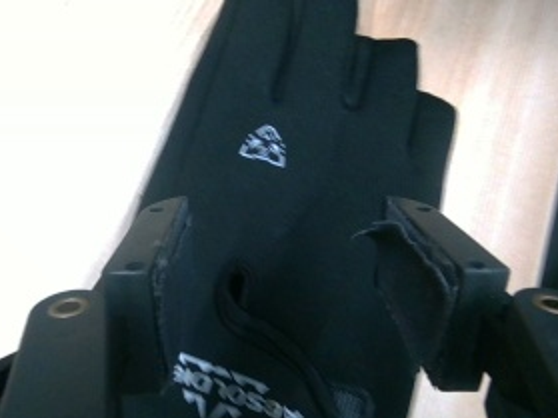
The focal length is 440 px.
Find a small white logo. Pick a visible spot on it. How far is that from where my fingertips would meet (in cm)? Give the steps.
Where the fingertips would meet: at (297, 247), depth ≈ 11.2 cm
Small white logo: at (263, 147), depth ≈ 16.1 cm
Ahead = object depth - fingertip depth = 16.1 - 11.2 = 4.9 cm
Right of the fingertips ≈ -0.8 cm
Down from the fingertips ≈ -3.7 cm
Distance = sqrt(ahead^2 + right^2 + down^2) = sqrt(4.9^2 + (-0.8)^2 + (-3.7)^2) = 6.2 cm
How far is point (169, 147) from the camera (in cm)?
16.6
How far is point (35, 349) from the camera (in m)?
0.063
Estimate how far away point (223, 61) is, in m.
0.169
